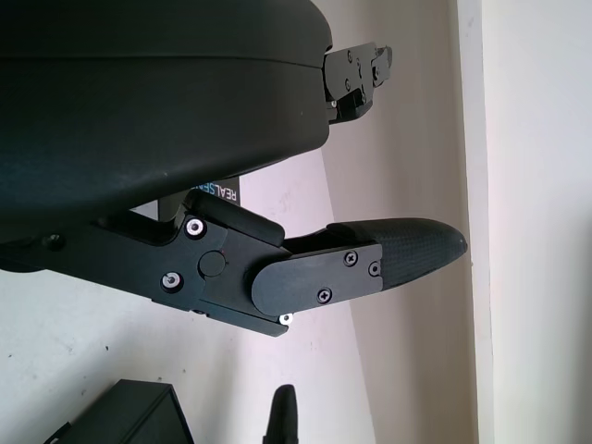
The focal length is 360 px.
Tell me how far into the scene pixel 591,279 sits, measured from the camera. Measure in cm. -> Estimated at 46.3 centimetres.
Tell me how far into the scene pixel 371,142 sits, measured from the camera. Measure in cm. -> Estimated at 49.4 centimetres.
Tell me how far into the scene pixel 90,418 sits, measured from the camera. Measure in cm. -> Estimated at 14.4 centimetres.
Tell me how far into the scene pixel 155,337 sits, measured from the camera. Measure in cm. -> Estimated at 19.0 centimetres.
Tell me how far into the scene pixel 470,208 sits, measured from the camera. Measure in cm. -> Estimated at 43.7 centimetres.
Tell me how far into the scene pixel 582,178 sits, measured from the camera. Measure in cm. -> Estimated at 43.1 centimetres.
